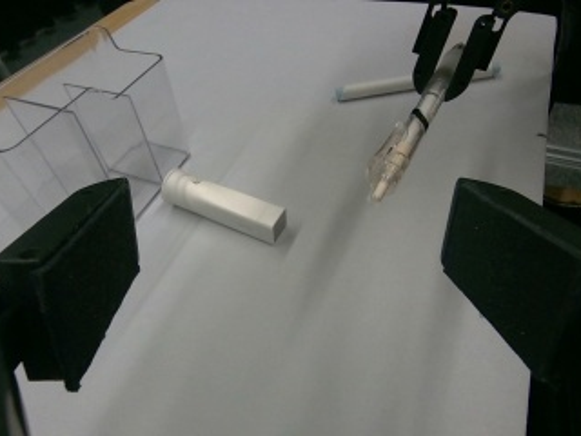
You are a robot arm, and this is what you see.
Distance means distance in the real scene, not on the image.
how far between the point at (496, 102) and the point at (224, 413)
32.2 centimeters.
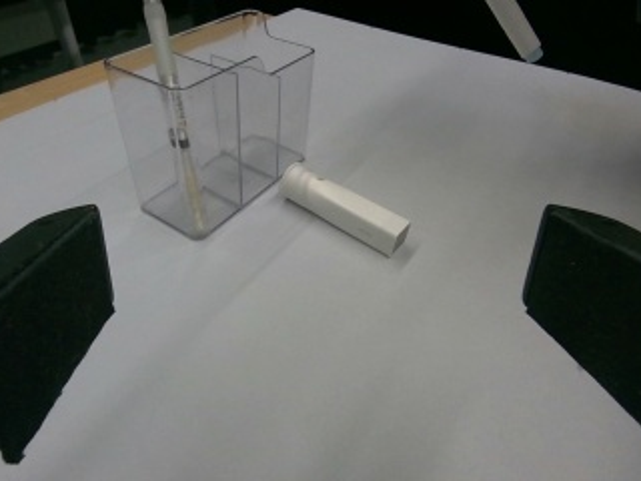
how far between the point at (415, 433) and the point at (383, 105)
32.3 centimeters.
